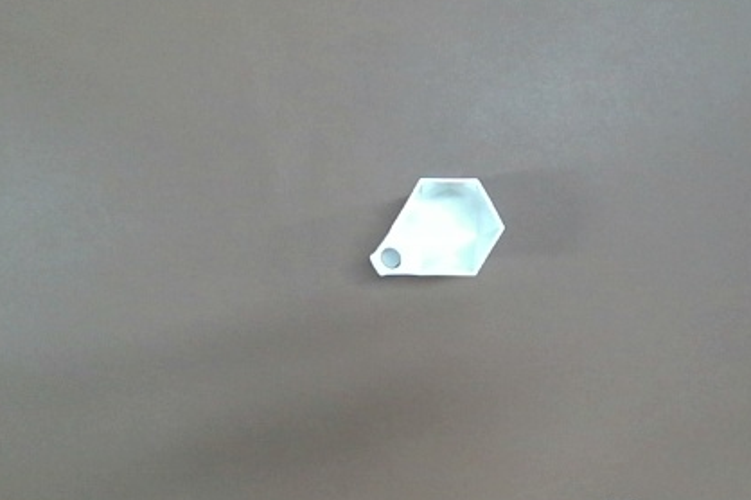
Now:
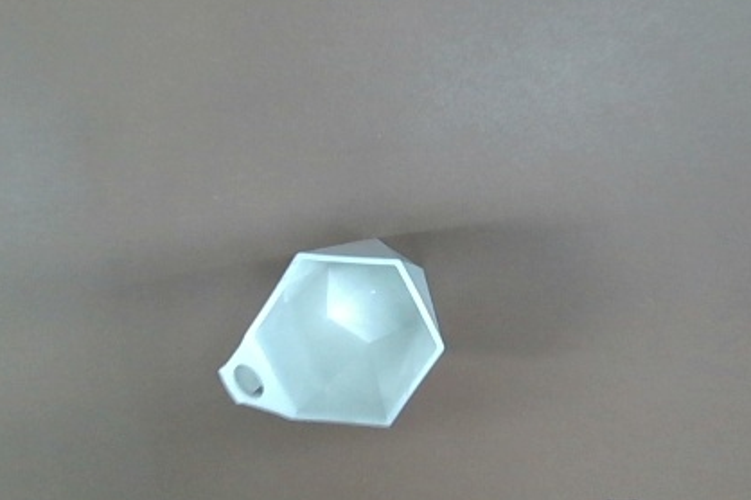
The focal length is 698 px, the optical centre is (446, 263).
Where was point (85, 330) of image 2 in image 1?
[267, 255]
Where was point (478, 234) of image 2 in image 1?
[514, 178]
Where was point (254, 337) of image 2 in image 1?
[395, 230]
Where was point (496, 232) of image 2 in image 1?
[525, 176]
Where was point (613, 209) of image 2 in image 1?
[596, 157]
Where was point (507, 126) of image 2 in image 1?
[528, 110]
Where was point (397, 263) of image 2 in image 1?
[473, 187]
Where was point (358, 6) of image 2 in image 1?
[434, 43]
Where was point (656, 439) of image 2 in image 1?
[634, 303]
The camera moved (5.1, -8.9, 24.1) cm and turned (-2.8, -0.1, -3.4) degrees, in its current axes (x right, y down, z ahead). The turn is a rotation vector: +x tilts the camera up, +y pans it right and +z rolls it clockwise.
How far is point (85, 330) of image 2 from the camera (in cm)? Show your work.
Same point in image 1: (267, 255)
Lens distortion: small
Corrected for the turn = (267, 255) rotated by (2.8, 0.1, 3.4) degrees = (270, 210)
Disparity in x = 270 - 85 = 185 px
Pixels from centre = 270 - 446 = -176 px
Depth = (focal length × move right - pixels from centre × move ahead) / disparity = (698 × 5.1 - (-176) × 24.1) / 185 = (3559.8 - (-4241.6)) / 185 = 7801.4 / 185 = 42.2 cm
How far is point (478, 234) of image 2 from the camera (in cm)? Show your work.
Same point in image 1: (514, 178)
Lens distortion: small
Corrected for the turn = (514, 178) rotated by (2.8, 0.1, 3.4) degrees = (522, 147)
Disparity in y = 147 - 234 = -87 px
Pixels from centre = 147 - 263 = -116 px
Depth = (focal length × move down - pixels from centre × move ahead) / disparity = (698 × (-8.9) - (-116) × 24.1) / (-87) = (-6212.2 - (-2795.6)) / (-87) = -3416.6 / (-87) = 39.3 cm
